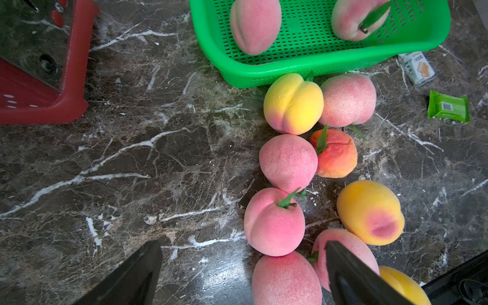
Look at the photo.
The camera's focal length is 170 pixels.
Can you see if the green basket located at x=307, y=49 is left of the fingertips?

No

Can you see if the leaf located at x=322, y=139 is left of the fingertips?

No

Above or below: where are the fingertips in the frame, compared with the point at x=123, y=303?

The fingertips appear above the point at x=123, y=303 in the frame.

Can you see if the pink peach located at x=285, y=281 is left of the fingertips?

No

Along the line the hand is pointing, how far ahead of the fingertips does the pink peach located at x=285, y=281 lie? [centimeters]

4.8 centimeters forward.

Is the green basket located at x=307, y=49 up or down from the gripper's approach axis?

The gripper should go up.

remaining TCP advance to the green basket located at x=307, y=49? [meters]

About 0.300 meters along the axis.

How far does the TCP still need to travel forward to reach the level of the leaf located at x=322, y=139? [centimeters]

Estimated 16.0 centimeters.

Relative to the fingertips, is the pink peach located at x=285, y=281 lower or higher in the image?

In the image, the pink peach located at x=285, y=281 appears lower than the fingertips.

